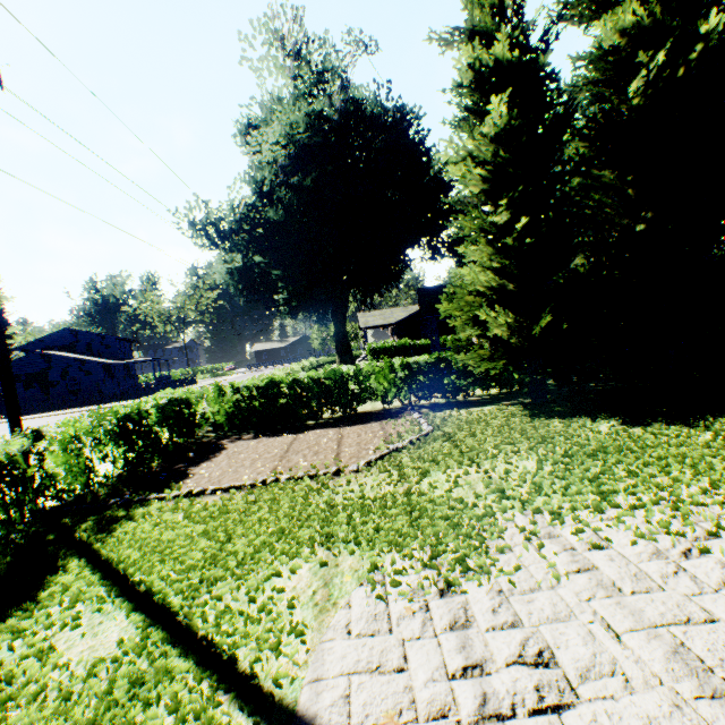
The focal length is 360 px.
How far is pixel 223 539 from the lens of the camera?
513 cm

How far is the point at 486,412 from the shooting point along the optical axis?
1078 cm

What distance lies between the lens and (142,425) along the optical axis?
9.64 meters

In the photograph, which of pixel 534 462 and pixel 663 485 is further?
pixel 534 462

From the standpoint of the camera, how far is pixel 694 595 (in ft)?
10.4

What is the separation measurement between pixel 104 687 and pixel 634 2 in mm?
17073

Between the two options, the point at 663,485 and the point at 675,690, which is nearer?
the point at 675,690

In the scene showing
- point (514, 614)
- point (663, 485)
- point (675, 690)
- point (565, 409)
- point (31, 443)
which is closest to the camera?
point (675, 690)

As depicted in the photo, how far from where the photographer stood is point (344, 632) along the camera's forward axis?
10.8 ft

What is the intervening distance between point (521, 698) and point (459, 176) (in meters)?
11.4

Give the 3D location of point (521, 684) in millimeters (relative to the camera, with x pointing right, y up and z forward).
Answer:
(1140, -2308, 2596)

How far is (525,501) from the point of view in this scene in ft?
16.8

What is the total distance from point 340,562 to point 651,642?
2968 mm

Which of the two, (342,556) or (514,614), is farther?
(342,556)

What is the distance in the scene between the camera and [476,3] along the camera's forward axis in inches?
390

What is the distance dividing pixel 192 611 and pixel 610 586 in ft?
13.6

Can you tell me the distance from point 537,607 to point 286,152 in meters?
24.0

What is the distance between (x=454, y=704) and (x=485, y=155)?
11346mm

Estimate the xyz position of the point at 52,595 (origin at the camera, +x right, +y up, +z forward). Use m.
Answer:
(-3.76, -2.83, 4.40)

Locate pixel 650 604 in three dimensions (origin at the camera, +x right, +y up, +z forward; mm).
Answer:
(2488, -2088, 3129)

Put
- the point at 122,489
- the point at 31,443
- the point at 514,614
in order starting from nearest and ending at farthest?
the point at 514,614 < the point at 31,443 < the point at 122,489

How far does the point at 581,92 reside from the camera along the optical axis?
39.7 feet

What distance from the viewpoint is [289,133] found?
21.1 metres
